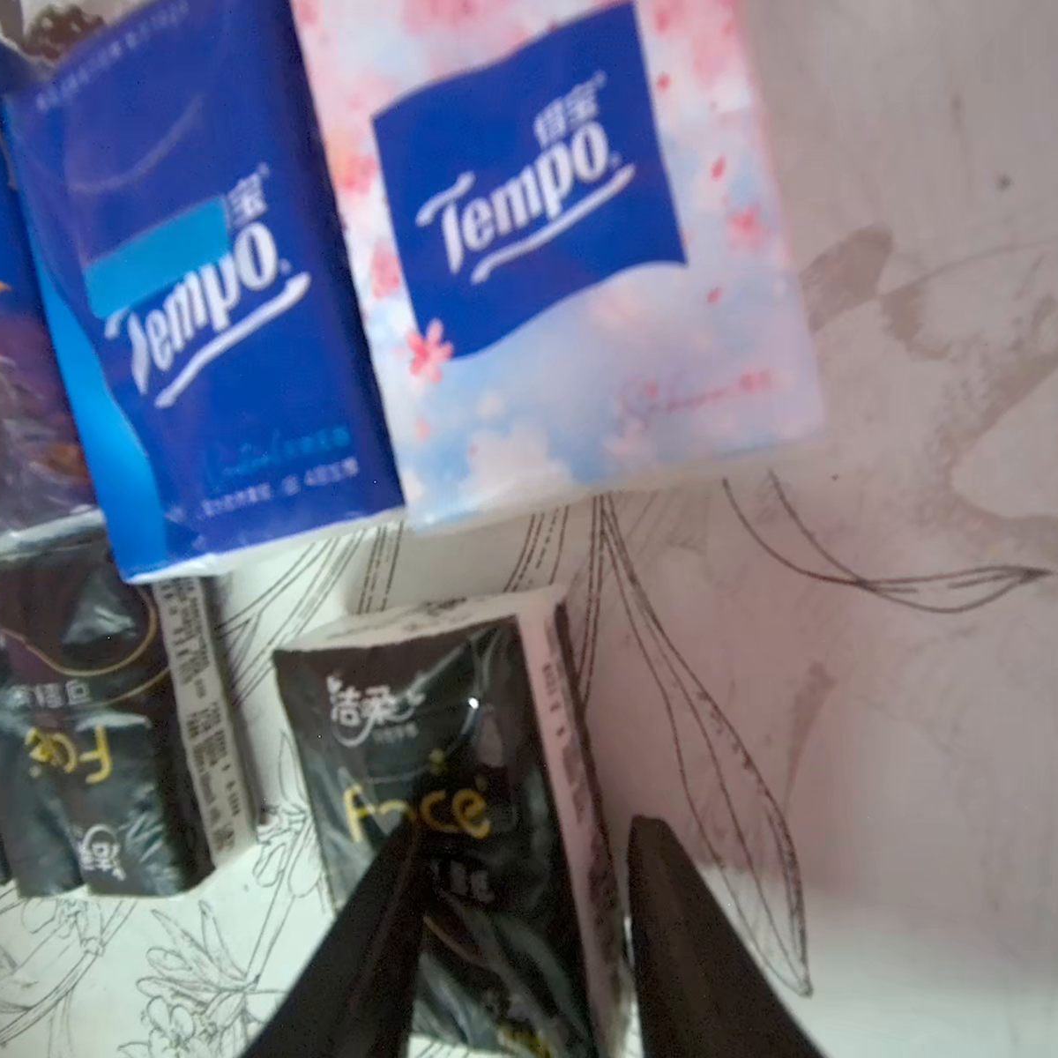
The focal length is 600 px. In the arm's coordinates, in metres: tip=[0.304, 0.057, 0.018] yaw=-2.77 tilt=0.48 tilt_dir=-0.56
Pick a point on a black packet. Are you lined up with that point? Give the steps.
Black packet: at (429, 732)
Spot straight below the gripper: (533, 857)
Gap right in the image ≈ -0.012 m
Gap up in the image ≈ 0.023 m
Image right, in the arm's axes = (cos(yaw), sin(yaw)) = (cos(-2.77), sin(-2.77)) = (-0.932, -0.363)
Image up, in the arm's axes = (-sin(yaw), cos(yaw)) = (0.363, -0.932)
Move = gap right · image right + gap up · image up = -0.012 · (-0.932, -0.363) + 0.023 · (0.363, -0.932) = (0.020, -0.017) m
Target = tip + move = (0.304, 0.057) + (0.020, -0.017) = (0.324, 0.040) m
Length of the move = √(0.020² + (-0.017)²) = 0.026 m
Lined up (within 0.02 m)? 0.026 ≥ 0.02, so no
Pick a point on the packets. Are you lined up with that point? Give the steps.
Packets: at (212, 304)
Spot straight below the gripper: (533, 857)
Gap right in the image ≈ -0.039 m
Gap up in the image ≈ 0.079 m
Image right, in the arm's axes = (cos(yaw), sin(yaw)) = (cos(-2.77), sin(-2.77)) = (-0.932, -0.363)
Image up, in the arm's axes = (-sin(yaw), cos(yaw)) = (0.363, -0.932)
Move = gap right · image right + gap up · image up = -0.039 · (-0.932, -0.363) + 0.079 · (0.363, -0.932) = (0.065, -0.059) m
Target = tip + move = (0.304, 0.057) + (0.065, -0.059) = (0.369, -0.002) m
Length of the move = √(0.065² + (-0.059)²) = 0.088 m
Lined up (within 0.02 m)? 0.088 ≥ 0.02, so no
